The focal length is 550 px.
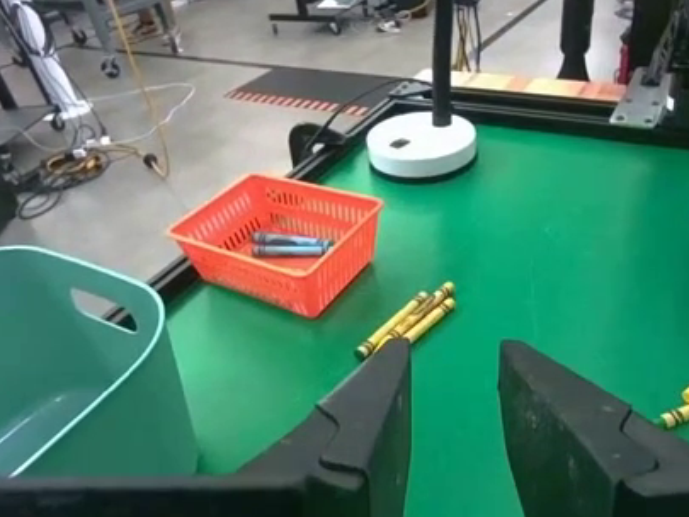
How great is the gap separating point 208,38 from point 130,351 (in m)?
4.65

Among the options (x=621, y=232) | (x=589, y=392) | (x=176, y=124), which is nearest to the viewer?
(x=589, y=392)

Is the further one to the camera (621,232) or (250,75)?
(250,75)

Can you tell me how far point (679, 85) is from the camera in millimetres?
545

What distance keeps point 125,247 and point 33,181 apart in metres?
0.90

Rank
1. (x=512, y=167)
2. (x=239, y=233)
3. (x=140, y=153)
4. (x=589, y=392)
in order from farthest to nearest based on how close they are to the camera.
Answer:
(x=140, y=153) > (x=512, y=167) > (x=239, y=233) > (x=589, y=392)

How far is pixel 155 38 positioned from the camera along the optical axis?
4656mm

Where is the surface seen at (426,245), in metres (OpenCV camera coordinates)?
(0.075, -0.012, 0.496)

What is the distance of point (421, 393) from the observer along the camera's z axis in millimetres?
364

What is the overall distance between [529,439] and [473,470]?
0.829 feet

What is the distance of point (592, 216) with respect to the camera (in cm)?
49.0

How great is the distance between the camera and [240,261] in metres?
0.43

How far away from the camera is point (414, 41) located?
12.297ft

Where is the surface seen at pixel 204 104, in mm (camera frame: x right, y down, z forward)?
(-812, -910, 3375)

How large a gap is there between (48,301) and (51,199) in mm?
2586

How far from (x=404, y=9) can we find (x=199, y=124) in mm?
2123

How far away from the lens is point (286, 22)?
14.979ft

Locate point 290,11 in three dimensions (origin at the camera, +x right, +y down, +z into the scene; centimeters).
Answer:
(-45.4, -213.3, 484.4)

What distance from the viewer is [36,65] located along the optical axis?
10.534 feet

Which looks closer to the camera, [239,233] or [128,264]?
[239,233]

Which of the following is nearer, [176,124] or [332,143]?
[332,143]

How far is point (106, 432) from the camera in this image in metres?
0.26

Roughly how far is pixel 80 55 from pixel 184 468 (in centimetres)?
483.6
